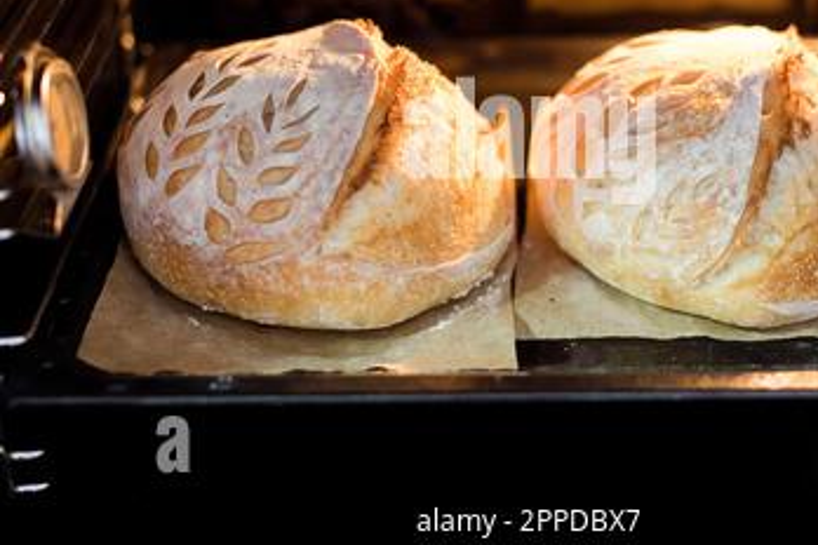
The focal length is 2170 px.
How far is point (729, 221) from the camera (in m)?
1.016
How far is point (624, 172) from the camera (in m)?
1.045
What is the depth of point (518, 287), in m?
1.066
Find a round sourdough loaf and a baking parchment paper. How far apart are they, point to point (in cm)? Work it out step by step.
Round sourdough loaf: at (316, 182), depth ≈ 100.6 cm
Baking parchment paper: at (624, 315), depth ≈ 104.7 cm
Gap in the image plane ≈ 15.8 cm
Depth gap = 104.7 − 100.6 = 4.1 cm
Distance = √(gap in the image plane² + depth gap²) = √(15.8² + 4.1²) = 16.3 cm
